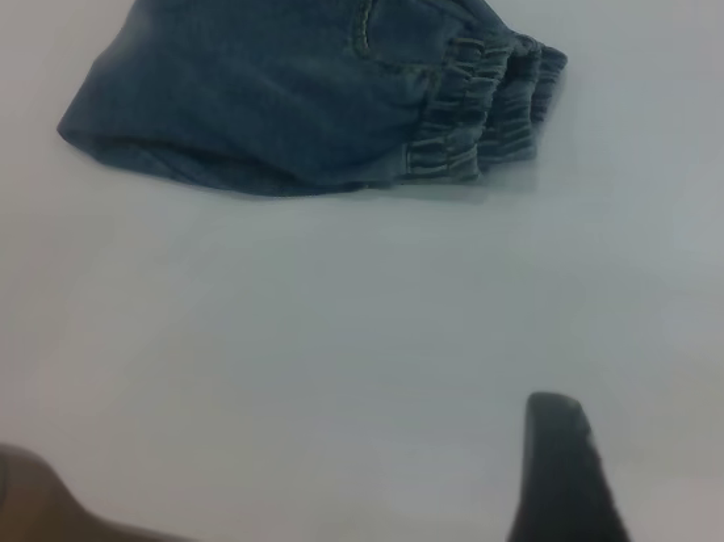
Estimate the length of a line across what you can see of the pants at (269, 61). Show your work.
Real span ≈ 31.2 cm
Edges: (126, 20), (536, 139)
Span in the image = sqrt((536 - 126)^2 + (139 - 20)^2) = 427 px
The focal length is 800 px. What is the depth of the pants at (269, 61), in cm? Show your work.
Depth = focal length * real span / span in the image = 800 * 31.2 / 427 = 58.5 cm
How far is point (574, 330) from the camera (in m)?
0.453
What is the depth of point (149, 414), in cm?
42.9
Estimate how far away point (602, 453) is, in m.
0.104
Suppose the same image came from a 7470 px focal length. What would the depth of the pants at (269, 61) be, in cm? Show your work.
Depth = focal length * real span / span in the image = 7470 * 31.2 / 427 = 545.8 cm
